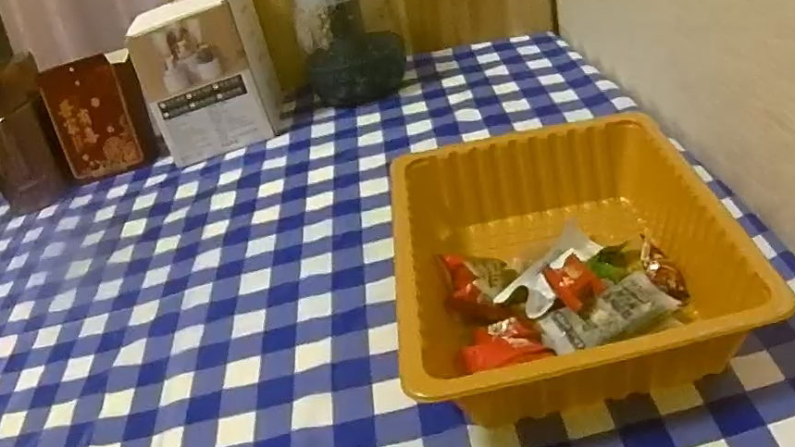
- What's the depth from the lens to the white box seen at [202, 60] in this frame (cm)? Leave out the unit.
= 70.5
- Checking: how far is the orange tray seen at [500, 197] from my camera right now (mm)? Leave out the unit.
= 566
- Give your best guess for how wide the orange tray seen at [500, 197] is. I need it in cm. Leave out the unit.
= 21.6
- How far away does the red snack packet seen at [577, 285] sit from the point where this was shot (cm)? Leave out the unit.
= 43.9
